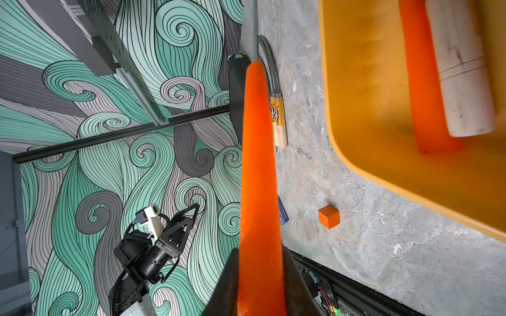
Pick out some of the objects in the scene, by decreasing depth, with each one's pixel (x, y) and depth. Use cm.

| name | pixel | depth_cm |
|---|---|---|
| orange cube | [329, 216] | 34.4 |
| yellow plastic bin | [369, 119] | 20.6 |

